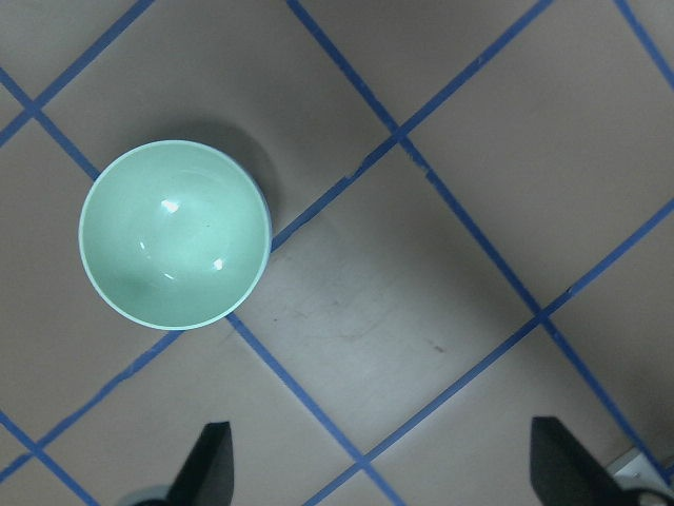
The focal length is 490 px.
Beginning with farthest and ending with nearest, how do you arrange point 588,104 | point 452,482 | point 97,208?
1. point 452,482
2. point 588,104
3. point 97,208

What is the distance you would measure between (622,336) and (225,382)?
0.417m

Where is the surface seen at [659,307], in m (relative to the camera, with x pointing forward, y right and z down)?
(0.514, 0.329, 0.058)

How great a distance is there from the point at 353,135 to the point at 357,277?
0.138 m

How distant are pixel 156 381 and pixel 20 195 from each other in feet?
0.715

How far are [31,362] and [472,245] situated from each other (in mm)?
451

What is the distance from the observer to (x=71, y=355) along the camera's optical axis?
0.485 m

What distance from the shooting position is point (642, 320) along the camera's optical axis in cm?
51.6

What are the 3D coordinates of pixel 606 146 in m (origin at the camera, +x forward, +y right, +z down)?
(0.482, 0.255, -0.103)

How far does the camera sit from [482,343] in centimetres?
51.1

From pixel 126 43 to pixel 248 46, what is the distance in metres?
0.106

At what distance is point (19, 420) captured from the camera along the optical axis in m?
0.495

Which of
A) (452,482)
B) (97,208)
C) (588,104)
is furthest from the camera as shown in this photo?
(452,482)

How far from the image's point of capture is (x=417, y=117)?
1.513 ft

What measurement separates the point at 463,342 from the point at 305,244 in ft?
0.630

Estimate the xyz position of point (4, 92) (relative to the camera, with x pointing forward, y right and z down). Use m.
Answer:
(0.436, -0.303, -0.142)

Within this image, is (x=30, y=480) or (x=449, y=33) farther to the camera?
(x=30, y=480)

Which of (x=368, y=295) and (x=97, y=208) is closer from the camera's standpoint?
(x=97, y=208)

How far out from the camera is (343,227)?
48.0 cm

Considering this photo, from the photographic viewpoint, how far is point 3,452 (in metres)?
0.499

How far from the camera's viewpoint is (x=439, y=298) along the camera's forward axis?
0.499m

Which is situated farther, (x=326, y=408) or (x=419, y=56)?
(x=326, y=408)

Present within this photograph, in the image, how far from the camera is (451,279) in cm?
49.5
